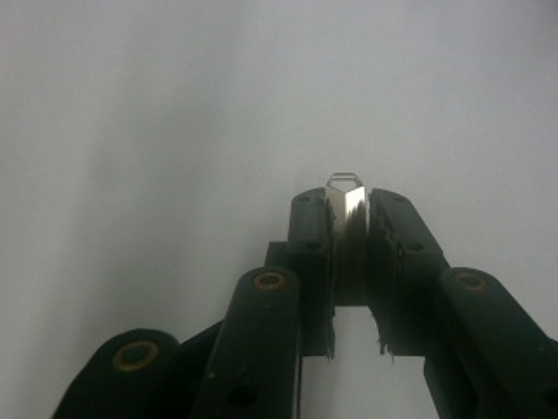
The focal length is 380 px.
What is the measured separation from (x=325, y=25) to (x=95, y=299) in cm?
13.7

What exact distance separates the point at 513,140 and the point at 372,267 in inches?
3.81

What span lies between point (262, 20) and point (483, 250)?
0.417 ft

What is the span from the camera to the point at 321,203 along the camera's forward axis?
94 millimetres

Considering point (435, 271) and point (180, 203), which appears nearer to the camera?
point (435, 271)

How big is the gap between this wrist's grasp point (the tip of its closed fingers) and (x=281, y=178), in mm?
40

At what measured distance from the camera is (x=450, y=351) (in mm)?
63

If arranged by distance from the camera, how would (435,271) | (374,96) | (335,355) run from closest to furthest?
(435,271), (335,355), (374,96)

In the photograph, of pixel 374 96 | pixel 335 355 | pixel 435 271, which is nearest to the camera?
pixel 435 271

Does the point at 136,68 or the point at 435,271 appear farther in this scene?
the point at 136,68

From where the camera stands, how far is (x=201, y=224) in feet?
0.459

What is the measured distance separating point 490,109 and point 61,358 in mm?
181

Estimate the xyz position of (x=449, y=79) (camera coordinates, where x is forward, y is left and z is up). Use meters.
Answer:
(0.148, -0.069, 0.053)

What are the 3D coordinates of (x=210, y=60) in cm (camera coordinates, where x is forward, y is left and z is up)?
(15.6, 2.7, 6.0)

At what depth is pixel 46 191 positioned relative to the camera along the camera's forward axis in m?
0.146

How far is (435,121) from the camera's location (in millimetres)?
144

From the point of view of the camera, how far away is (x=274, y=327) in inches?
2.40

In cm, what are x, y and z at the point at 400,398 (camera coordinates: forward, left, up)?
(12.2, -4.0, -6.3)

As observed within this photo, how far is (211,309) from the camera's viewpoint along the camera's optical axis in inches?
5.22

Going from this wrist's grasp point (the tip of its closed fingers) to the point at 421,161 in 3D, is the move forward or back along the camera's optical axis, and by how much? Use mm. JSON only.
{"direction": "forward", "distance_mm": 28}

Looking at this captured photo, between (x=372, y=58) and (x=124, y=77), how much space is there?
10.0cm

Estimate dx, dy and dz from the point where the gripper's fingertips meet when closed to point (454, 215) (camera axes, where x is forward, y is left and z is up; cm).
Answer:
(2.3, -4.5, 0.5)

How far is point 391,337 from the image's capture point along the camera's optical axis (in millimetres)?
78

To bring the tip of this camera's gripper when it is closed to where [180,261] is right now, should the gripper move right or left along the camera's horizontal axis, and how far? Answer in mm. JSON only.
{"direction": "left", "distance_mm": 54}

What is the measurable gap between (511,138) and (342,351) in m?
0.104

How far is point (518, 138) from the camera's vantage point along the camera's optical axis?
14.0cm
